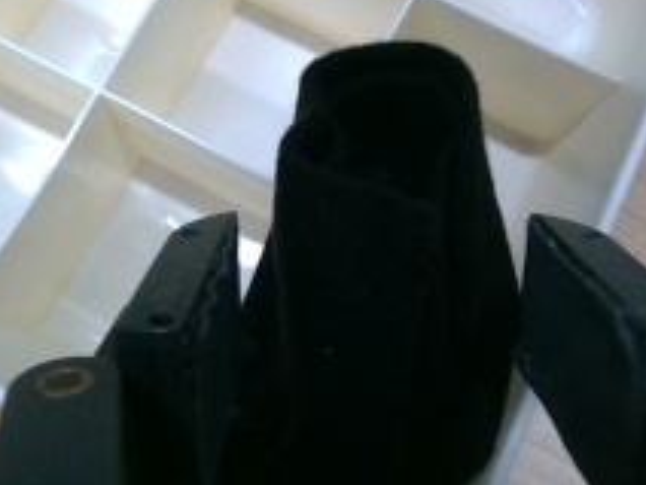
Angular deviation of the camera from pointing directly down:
12 deg
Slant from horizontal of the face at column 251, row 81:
1 deg
